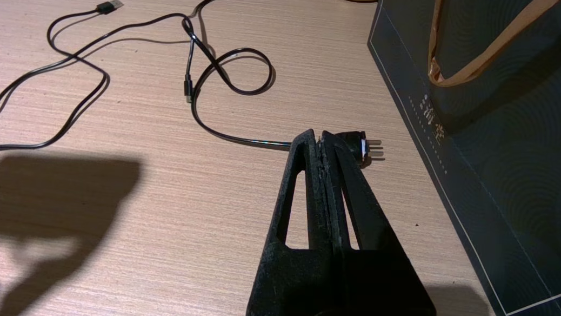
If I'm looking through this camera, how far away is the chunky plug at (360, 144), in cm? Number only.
32.0

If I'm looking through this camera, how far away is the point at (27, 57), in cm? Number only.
39.9

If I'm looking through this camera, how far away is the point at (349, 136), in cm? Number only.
32.3

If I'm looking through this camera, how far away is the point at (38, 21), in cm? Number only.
43.8

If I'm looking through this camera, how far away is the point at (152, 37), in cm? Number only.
42.5

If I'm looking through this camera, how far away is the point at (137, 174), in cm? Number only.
31.6

